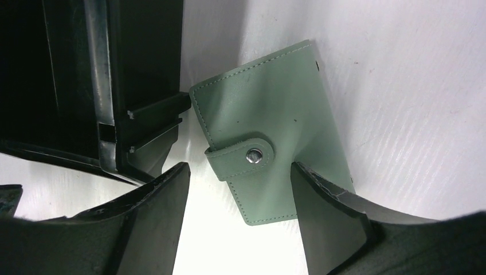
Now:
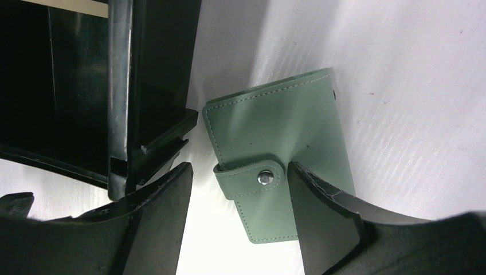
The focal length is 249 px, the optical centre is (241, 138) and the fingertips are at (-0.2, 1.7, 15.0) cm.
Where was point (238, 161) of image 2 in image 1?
[227, 141]
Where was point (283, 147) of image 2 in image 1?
[270, 125]
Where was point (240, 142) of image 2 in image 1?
[227, 121]
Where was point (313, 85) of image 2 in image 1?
[295, 56]
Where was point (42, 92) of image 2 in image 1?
[43, 89]
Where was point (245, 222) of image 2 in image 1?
[239, 203]
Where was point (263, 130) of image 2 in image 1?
[252, 106]
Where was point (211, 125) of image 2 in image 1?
[199, 105]
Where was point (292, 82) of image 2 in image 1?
[273, 55]
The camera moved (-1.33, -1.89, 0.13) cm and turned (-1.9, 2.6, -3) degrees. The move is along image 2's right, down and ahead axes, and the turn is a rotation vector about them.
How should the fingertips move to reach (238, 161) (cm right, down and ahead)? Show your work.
Match in image 1: (227, 141)
Lens distortion: small
Corrected for the turn = (227, 141) rotated by (1.9, -2.6, 3) degrees = (216, 132)
Disparity in y = 132 - 161 = -29 px
Pixels from centre = 132 - 138 = -6 px
Depth = (focal length × move down - pixels from centre × move ahead) / disparity = (249 × (-1.89) - (-6) × 0.13) / (-29) = (-470.61 - (-0.78)) / (-29) = -469.83 / (-29) = 16.2 cm
Right of the camera = (x - centre x) × depth / focal length = (238 - 241) × 16.2 / 249 = -0.2 cm
Down from the camera = (y - centre y) × depth / focal length = (161 - 138) × 16.2 / 249 = 1.5 cm
Offset = (right, down, depth) - fingertips = (-0.2, 1.5, 16.2) - (-0.2, 1.7, 15.0) = (0.0, -0.2, 1.2) cm
Between the fingers? maybe
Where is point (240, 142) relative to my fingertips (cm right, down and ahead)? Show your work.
Match in image 1: (227, 121)
Lens distortion: small
Corrected for the turn = (227, 121) rotated by (1.9, -2.6, 3) degrees = (217, 112)
Disparity in y = 112 - 142 = -30 px
Pixels from centre = 112 - 138 = -26 px
Depth = (focal length × move down - pixels from centre × move ahead) / disparity = (249 × (-1.89) - (-26) × 0.13) / (-30) = (-470.61 - (-3.38)) / (-30) = -467.23 / (-30) = 15.6 cm
Right of the camera = (x - centre x) × depth / focal length = (240 - 241) × 15.6 / 249 = -0.1 cm
Down from the camera = (y - centre y) × depth / focal length = (142 - 138) × 15.6 / 249 = 0.3 cm
Offset = (right, down, depth) - fingertips = (-0.1, 0.3, 15.6) - (-0.2, 1.7, 15.0) = (0.1, -1.4, 0.6) cm
Between the fingers? no
